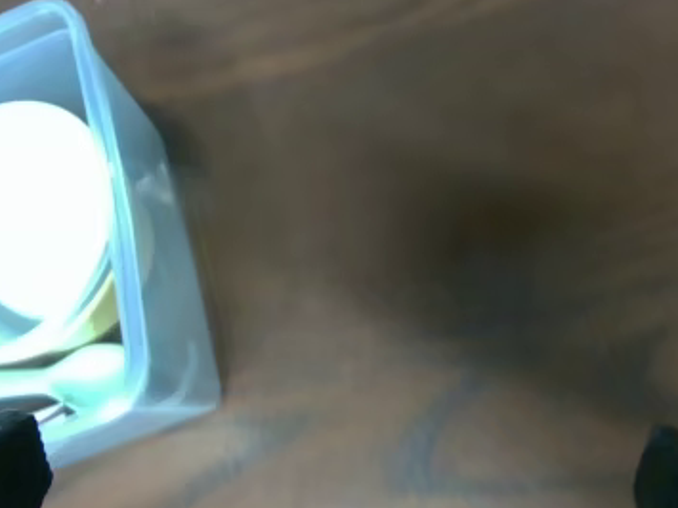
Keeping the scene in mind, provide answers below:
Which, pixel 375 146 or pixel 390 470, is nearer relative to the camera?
pixel 390 470

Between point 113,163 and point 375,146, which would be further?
point 375,146

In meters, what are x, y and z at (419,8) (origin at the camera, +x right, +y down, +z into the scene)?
(0.044, -0.134, 0.335)

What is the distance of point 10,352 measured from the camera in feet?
0.837

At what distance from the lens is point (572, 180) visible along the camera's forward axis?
0.287 meters

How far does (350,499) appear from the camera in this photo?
0.874ft

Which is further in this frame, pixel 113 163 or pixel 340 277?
pixel 340 277

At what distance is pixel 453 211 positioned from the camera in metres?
0.295

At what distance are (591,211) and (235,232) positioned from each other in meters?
0.172

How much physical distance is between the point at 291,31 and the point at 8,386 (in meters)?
0.241

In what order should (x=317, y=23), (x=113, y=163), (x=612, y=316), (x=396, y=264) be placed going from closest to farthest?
1. (x=113, y=163)
2. (x=612, y=316)
3. (x=396, y=264)
4. (x=317, y=23)

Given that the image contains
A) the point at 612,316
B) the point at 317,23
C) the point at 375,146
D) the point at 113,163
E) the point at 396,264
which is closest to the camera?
the point at 113,163

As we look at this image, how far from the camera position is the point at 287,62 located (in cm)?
34.5

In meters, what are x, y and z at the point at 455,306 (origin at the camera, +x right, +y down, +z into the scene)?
(0.053, 0.024, 0.281)

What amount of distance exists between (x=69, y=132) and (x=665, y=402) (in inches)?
10.88

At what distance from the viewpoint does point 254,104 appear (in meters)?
0.341

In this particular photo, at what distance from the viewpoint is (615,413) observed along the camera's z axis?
253 mm

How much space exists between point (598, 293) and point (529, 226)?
0.137ft

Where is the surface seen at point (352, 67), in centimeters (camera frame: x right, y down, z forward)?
(0.7, -10.1, 33.3)

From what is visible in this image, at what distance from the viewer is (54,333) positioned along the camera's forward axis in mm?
259

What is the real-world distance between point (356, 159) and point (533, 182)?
0.087 meters

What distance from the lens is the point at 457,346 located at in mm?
276

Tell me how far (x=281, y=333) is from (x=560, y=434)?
13.0 cm
